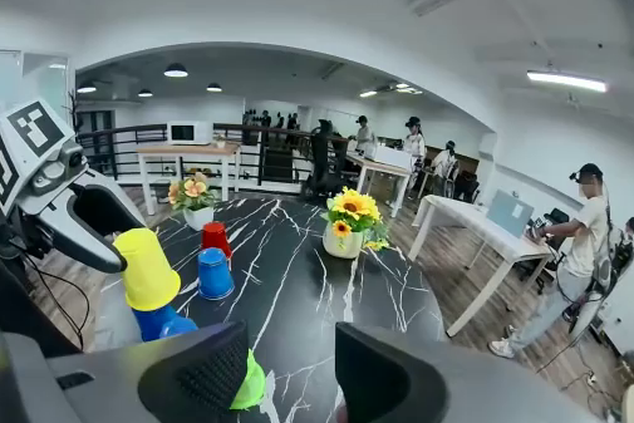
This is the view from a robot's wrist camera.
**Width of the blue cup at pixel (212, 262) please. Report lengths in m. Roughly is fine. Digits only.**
0.06

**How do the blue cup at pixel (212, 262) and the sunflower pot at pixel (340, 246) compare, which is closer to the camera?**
blue cup

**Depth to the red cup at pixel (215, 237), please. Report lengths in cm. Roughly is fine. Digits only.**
40

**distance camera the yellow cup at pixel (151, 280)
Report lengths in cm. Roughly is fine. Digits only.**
18

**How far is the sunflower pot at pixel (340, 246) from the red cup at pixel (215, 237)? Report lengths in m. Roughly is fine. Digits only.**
0.29

